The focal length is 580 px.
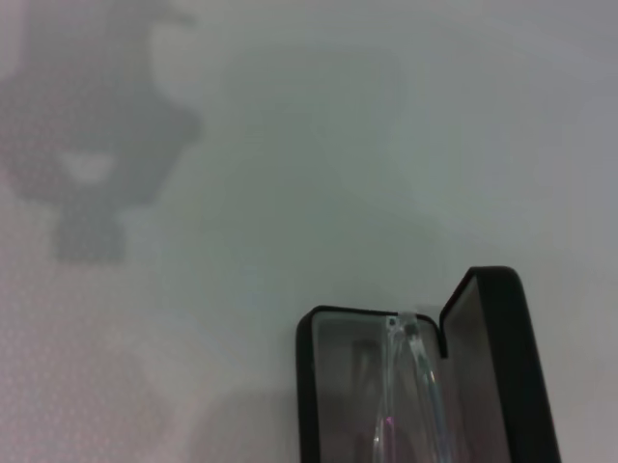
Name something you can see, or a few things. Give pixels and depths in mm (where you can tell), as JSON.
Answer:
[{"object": "case", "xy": [306, 386], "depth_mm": 231}, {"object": "clear glasses", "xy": [410, 386]}]

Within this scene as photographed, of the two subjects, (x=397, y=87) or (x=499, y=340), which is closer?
(x=499, y=340)

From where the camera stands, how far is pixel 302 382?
23.2 cm

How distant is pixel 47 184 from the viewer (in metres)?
0.226

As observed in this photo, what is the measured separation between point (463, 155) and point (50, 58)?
223mm

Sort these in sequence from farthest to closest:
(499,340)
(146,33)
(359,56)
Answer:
(359,56), (146,33), (499,340)

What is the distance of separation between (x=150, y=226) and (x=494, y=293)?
136mm

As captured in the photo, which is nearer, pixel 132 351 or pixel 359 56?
pixel 132 351

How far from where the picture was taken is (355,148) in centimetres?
30.8

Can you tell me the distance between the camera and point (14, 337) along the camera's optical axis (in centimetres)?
19.9

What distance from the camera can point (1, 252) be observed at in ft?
0.683

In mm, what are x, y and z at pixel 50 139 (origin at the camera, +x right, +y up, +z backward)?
(-105, 37, -234)

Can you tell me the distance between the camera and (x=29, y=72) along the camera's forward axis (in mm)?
241

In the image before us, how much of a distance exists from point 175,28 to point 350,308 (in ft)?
0.522

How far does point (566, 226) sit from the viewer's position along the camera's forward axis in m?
0.359

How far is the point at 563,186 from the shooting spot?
0.376 meters

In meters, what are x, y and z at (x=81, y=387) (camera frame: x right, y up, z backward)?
(-0.080, -0.053, -0.202)

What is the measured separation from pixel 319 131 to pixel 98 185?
4.54 inches
